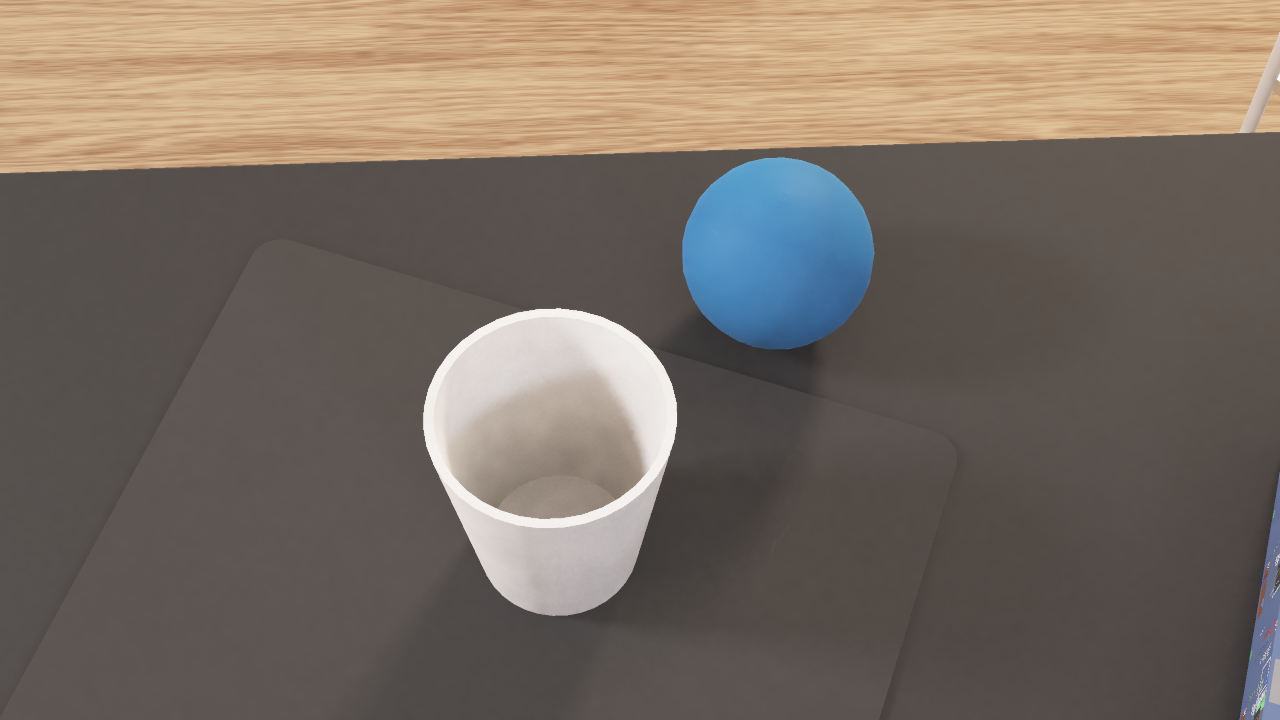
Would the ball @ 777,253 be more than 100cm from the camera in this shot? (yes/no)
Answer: No
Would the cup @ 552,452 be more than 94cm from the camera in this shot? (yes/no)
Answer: No
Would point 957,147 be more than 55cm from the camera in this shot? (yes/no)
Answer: Yes
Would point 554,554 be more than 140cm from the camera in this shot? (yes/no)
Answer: No
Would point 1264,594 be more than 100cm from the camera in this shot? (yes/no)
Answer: No
